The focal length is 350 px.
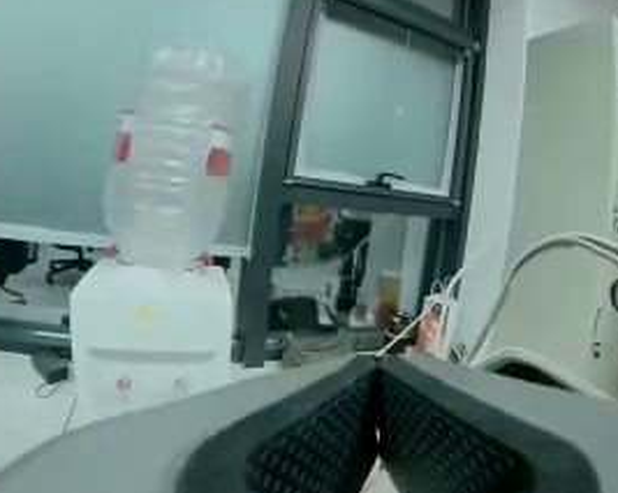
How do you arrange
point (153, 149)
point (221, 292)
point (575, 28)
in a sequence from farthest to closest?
point (575, 28), point (221, 292), point (153, 149)

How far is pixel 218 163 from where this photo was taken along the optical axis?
705 mm

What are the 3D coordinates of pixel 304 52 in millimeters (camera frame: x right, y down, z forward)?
(-37, -716, 1175)

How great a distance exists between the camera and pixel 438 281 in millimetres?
1707

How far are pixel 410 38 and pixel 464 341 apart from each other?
4.771ft

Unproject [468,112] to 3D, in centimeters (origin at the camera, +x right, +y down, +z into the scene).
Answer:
(76.3, -64.3, 147.8)

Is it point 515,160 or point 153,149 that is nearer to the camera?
point 153,149

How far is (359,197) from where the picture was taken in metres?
1.388

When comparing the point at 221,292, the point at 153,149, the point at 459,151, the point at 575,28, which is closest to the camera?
the point at 153,149

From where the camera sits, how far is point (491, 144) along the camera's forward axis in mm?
1406

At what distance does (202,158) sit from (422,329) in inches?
47.51

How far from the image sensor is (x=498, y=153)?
136.8 centimetres

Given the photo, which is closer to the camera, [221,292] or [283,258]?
[221,292]

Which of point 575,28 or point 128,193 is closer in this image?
point 128,193

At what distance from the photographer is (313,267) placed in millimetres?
1650

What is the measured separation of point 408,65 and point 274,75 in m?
0.655

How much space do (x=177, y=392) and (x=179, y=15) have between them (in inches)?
46.70

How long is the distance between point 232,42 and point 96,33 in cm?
48.7

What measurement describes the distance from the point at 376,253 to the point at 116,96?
131.7 centimetres

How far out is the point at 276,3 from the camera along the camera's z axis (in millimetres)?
1163

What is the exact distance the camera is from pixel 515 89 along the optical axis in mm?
1266

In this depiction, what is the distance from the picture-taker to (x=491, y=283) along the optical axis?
138.6cm

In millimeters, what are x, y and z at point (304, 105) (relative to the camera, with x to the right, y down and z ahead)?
(-30, -546, 1291)
